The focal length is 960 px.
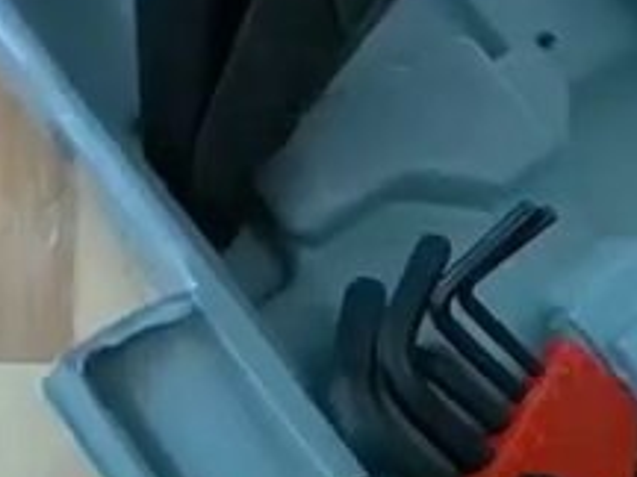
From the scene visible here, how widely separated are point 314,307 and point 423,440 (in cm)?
2.3

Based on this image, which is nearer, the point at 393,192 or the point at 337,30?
the point at 337,30

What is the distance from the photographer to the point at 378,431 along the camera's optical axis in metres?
0.111

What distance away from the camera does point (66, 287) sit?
0.396 ft

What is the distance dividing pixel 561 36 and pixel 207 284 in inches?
2.81

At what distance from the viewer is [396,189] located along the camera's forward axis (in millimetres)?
131

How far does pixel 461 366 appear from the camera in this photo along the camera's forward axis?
119 millimetres

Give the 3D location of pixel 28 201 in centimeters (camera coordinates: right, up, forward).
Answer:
(-3.6, 0.4, 12.4)

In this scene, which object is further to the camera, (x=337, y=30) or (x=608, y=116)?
(x=608, y=116)

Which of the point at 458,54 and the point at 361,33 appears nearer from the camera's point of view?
the point at 361,33

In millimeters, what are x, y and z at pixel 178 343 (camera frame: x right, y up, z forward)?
(-16, -12, 110)

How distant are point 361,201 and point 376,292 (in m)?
0.015

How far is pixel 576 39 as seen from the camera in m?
0.148

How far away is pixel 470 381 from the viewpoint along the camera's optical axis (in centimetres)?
11.7

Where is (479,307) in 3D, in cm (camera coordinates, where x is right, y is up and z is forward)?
(2.1, -0.9, 12.2)

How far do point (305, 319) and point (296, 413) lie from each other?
0.059 feet

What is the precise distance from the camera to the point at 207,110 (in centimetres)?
11.2

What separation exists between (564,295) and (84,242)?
0.063 m

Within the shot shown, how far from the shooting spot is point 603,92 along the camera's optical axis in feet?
0.479

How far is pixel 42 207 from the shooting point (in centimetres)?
12.4

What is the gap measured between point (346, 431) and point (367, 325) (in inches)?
0.53
